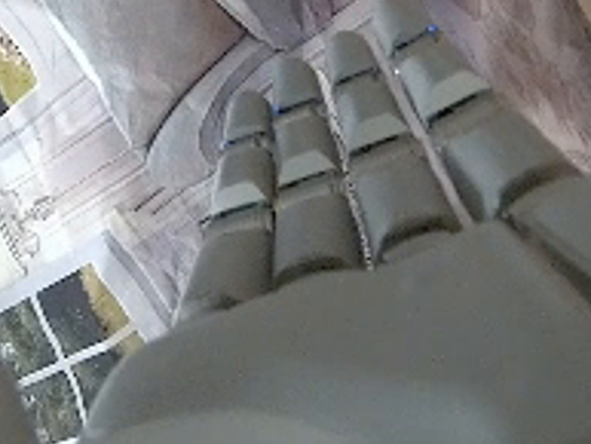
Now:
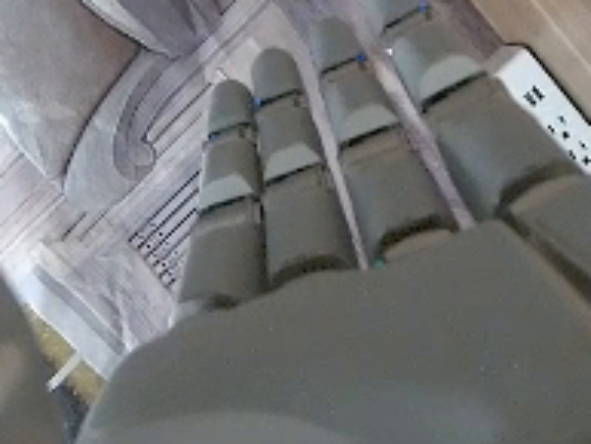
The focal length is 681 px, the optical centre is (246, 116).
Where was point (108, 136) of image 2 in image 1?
[198, 117]
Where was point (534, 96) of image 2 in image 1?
out of view
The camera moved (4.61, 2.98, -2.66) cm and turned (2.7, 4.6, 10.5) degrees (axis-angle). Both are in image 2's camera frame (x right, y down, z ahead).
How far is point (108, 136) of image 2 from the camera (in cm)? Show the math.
Same point in image 1: (198, 117)
Lens distortion: small
Corrected for the turn = (198, 117) rotated by (-2.7, -4.6, -10.5) degrees = (147, 163)
Parallax in x = 147 - 108 = 39 px
Pixels from centre = 147 - 246 = -99 px
Depth = (focal length × move right - pixels from centre × move ahead) / parallax = (681 × 4.61 - (-99) × (-2.66)) / 39 = (3139.41 - 263.34) / 39 = 2876.07 / 39 = 73.7 cm
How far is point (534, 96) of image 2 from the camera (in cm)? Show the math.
Same point in image 1: out of view, so can't triangulate
Depth by eye ≈ 64.2 cm
